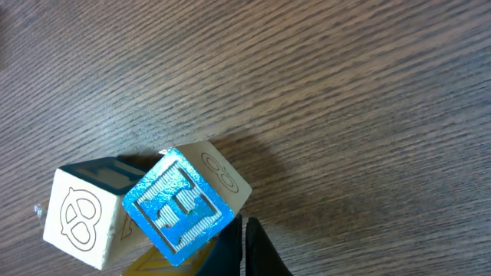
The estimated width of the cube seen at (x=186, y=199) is 0.039 meters.
